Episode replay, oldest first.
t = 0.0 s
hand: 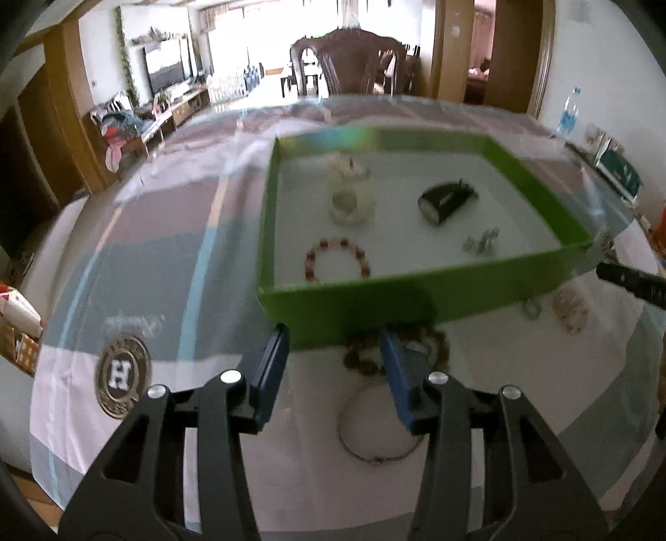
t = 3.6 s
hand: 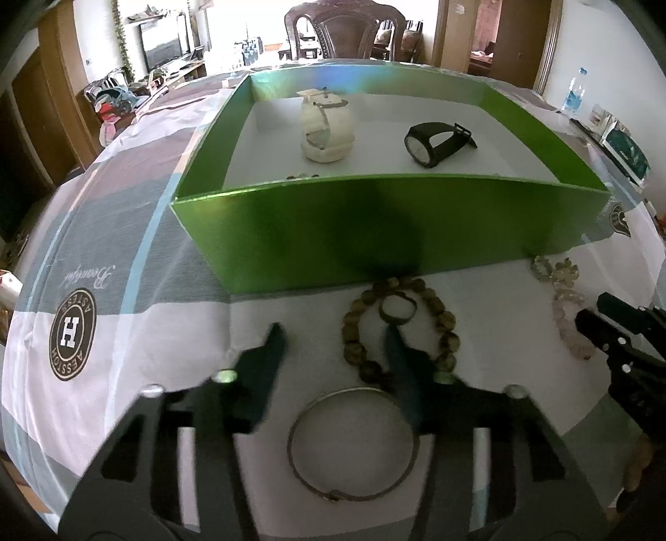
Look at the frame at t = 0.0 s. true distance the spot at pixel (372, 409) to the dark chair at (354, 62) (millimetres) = 1068
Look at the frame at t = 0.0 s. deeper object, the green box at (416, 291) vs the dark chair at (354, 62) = dark chair
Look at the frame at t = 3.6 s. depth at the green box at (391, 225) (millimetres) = 105
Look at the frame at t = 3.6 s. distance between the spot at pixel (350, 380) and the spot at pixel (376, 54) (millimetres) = 2946
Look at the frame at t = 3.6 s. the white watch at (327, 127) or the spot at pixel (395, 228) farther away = white watch at (327, 127)
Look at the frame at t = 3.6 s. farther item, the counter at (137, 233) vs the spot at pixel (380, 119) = spot at pixel (380, 119)
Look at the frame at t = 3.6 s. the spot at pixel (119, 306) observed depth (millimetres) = 133
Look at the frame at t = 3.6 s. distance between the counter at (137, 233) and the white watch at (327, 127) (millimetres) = 180
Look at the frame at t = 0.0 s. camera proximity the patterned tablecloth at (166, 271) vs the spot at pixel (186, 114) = patterned tablecloth at (166, 271)
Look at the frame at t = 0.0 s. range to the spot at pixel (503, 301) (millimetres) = 178
